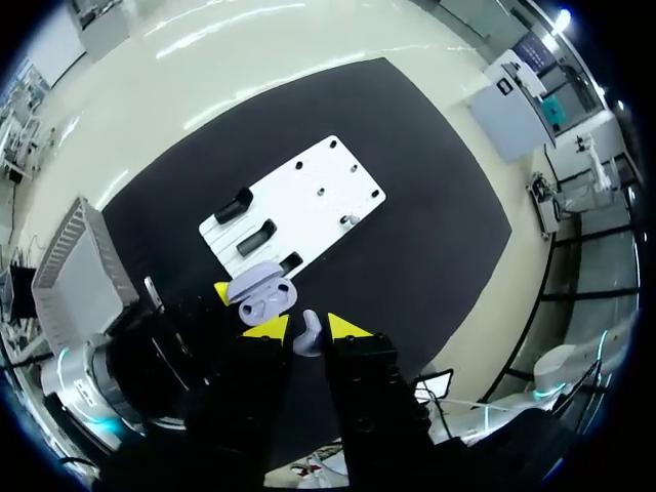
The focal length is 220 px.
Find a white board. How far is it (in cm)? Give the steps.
Position in the image: (305, 214)
Endpoints: (265, 176), (321, 253)
Size in pixels = √((321 - 265)² + (253 - 176)²) = 95 px
Actual size ≈ 15.9 cm
Depth = focal length × actual size / size in pixels = 220 × 15.9 / 95 = 36.8 cm
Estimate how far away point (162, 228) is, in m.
0.309
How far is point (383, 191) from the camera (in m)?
0.390
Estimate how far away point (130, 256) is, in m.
0.288
